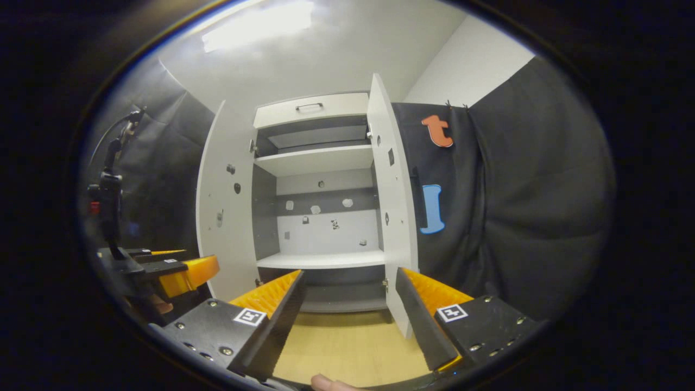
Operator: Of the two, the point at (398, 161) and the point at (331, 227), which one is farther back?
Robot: The point at (331, 227) is the farther one.
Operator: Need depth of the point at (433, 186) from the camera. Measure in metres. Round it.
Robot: It's roughly 0.71 metres from the lens.
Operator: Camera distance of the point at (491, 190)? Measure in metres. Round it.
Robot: Roughly 0.65 metres from the viewpoint.
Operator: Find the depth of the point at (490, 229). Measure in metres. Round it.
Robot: Roughly 0.64 metres.
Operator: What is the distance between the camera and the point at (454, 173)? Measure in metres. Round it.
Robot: About 0.73 metres from the camera.
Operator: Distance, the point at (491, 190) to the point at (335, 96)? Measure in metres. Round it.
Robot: Somewhere around 0.86 metres.
